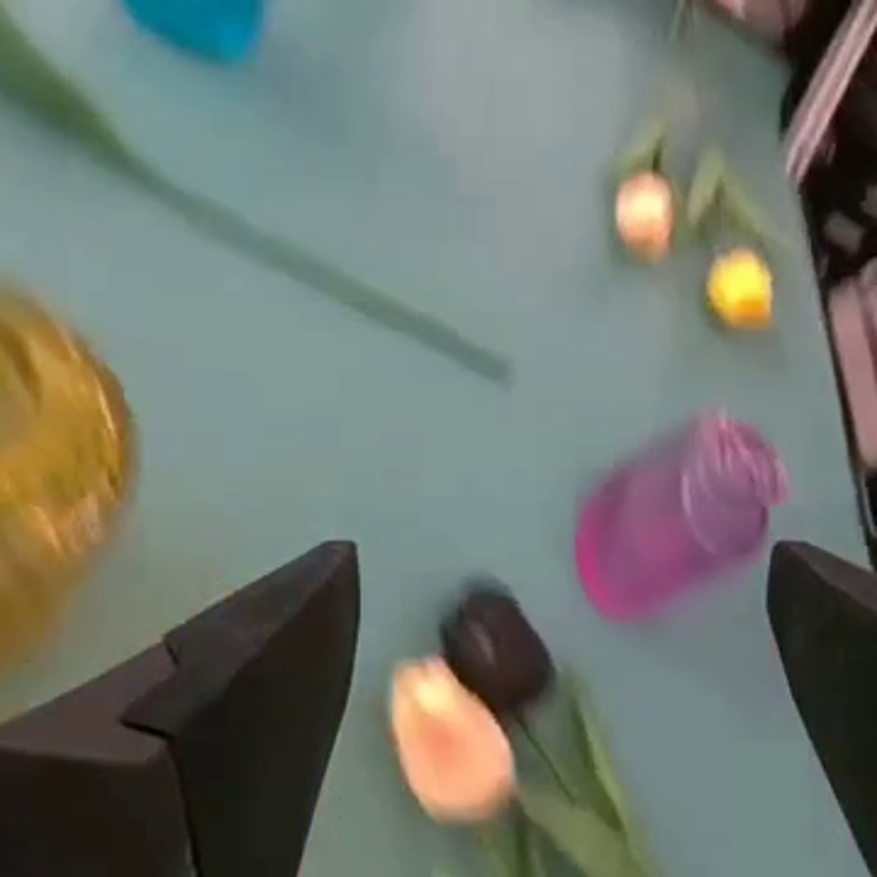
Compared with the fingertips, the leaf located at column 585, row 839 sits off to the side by 1.9 cm to the right.
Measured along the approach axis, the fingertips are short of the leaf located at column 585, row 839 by 11.7 cm.
